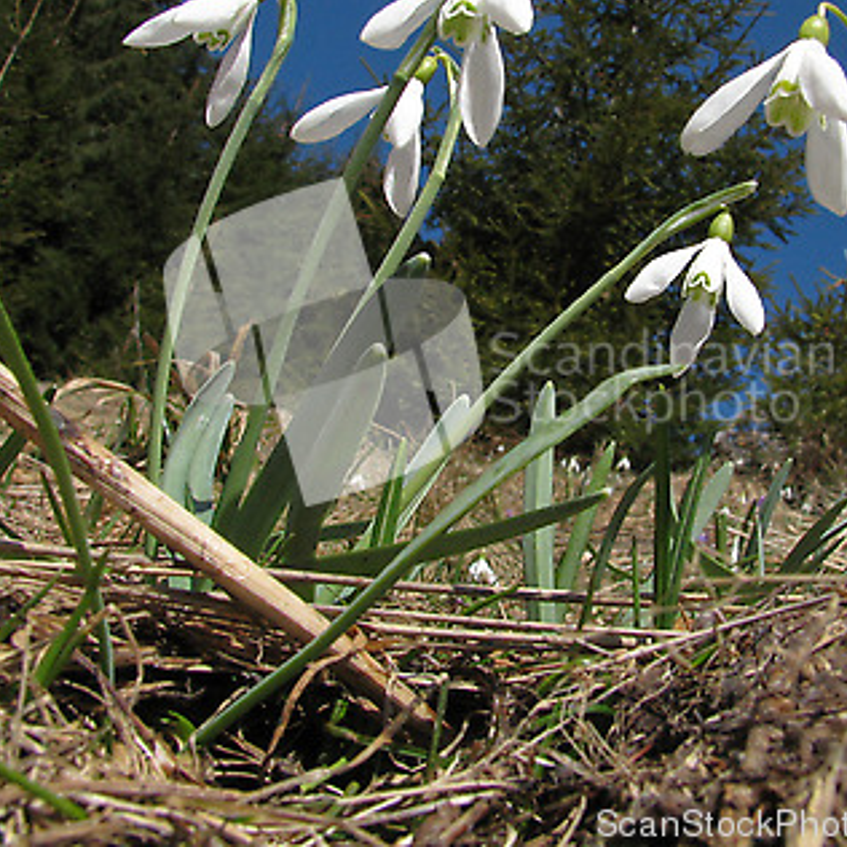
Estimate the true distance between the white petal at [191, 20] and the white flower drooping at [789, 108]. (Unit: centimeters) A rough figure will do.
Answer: 10
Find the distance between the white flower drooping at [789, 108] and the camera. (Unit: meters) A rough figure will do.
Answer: 0.19
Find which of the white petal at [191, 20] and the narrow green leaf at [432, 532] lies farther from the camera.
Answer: white petal
